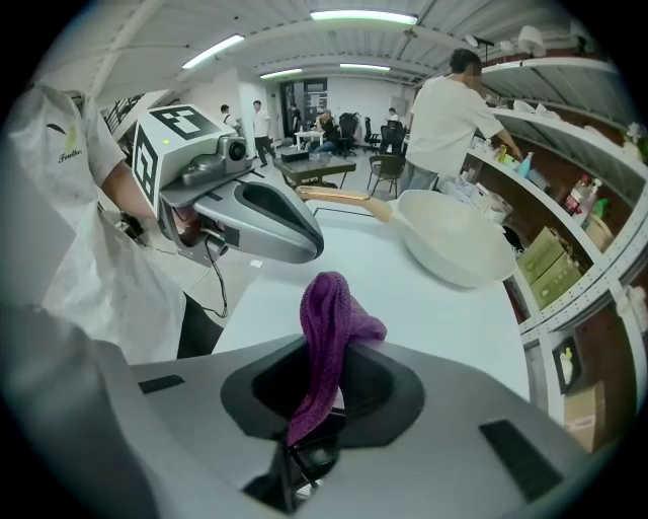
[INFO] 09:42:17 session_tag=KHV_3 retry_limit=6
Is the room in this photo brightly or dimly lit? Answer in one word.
Brightly
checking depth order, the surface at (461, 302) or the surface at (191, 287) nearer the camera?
surface at (461, 302)
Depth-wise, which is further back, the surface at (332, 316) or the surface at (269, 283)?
surface at (269, 283)
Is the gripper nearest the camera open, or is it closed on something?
Closed on a cloth
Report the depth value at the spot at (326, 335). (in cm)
9.1
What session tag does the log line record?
The log line records the session tag KHV_3.
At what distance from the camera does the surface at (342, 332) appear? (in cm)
8.9
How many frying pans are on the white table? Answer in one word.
One
